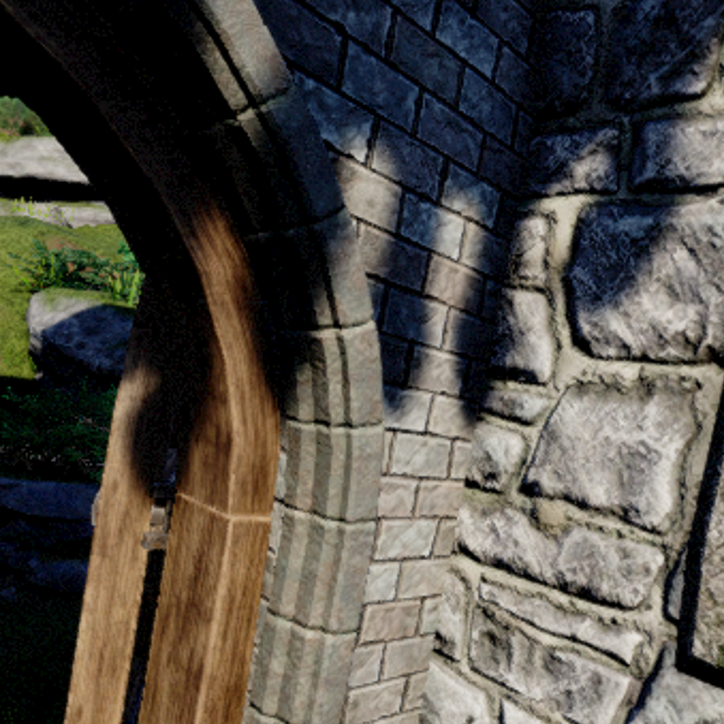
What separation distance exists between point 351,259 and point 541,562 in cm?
146

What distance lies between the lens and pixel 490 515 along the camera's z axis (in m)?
2.95

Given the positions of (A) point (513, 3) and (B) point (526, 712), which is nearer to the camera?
(B) point (526, 712)

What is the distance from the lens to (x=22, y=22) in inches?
77.6

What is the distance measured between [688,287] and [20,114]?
21.2m

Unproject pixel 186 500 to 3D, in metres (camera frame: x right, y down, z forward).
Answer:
(-0.64, 0.54, 2.65)

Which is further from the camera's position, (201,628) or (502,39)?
(502,39)

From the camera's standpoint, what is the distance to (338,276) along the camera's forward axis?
2.22m

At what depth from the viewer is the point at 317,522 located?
2379 millimetres

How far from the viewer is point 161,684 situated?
8.51ft

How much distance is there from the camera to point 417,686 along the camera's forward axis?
9.88 feet

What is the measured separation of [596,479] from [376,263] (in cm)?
119

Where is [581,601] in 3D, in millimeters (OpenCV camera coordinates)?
(881, 958, 2522)

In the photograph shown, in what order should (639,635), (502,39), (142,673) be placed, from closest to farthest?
(639,635), (502,39), (142,673)

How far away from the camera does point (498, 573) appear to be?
2.85 m

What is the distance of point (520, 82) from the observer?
121 inches

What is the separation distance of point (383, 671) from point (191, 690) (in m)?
0.84

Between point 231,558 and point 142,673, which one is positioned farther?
point 142,673

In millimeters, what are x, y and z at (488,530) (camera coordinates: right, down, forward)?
(574, 765, 2942)

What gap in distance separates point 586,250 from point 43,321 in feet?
36.0

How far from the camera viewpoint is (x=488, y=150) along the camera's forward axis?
299cm

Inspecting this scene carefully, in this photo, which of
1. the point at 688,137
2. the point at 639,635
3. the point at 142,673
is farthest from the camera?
the point at 142,673

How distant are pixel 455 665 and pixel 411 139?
7.30 feet
